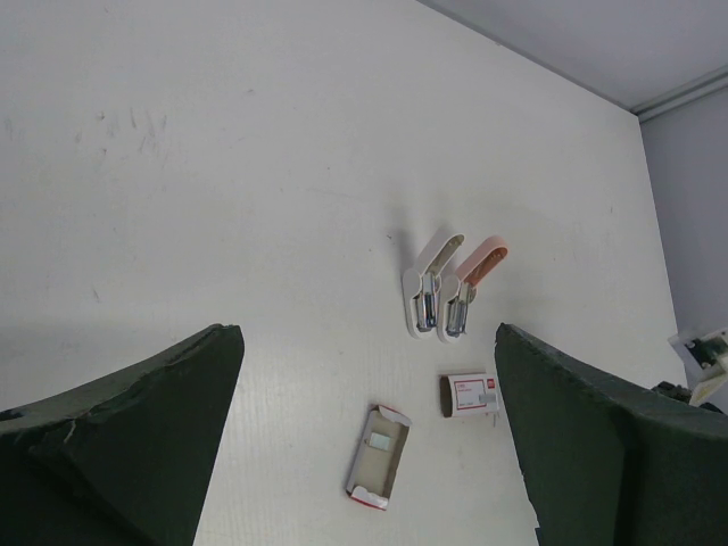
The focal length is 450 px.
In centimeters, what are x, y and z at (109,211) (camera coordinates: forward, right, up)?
(29.4, -16.9, 4.4)

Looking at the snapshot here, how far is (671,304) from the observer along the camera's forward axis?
75.9 cm

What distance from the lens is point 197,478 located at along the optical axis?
11.4 cm

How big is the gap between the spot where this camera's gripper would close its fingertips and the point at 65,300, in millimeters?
221

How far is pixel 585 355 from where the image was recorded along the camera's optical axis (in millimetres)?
579

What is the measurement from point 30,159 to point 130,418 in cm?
27.0

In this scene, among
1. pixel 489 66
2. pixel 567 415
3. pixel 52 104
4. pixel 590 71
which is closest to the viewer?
pixel 567 415

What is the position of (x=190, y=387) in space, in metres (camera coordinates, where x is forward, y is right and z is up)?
(0.110, -0.043, -0.027)

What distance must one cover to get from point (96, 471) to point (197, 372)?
0.138ft

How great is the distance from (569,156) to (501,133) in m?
0.154

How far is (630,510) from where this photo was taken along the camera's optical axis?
7.1 cm

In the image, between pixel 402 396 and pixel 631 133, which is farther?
pixel 631 133

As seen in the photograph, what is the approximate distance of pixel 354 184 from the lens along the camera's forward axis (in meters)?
0.414

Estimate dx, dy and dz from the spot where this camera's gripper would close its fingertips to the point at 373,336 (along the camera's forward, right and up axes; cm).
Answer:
(24.6, 0.8, -3.4)

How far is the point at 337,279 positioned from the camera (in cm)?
38.5

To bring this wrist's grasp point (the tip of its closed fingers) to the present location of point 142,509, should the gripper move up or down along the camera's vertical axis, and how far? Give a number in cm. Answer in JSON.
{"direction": "down", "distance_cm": 2.8}

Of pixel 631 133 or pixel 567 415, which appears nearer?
pixel 567 415

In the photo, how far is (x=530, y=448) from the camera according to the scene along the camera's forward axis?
0.114 meters

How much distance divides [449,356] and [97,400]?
1.279 ft

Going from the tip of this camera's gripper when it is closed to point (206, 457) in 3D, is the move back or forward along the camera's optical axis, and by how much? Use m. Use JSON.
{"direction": "back", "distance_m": 0.029}

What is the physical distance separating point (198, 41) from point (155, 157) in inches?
4.29

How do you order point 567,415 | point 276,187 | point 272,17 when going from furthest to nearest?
point 272,17, point 276,187, point 567,415

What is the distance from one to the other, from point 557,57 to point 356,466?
2.077ft

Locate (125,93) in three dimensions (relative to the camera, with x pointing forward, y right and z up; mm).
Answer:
(313, -169, 130)

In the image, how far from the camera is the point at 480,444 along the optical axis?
0.446m

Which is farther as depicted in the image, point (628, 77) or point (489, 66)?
point (628, 77)

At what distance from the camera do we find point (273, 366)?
1.112ft
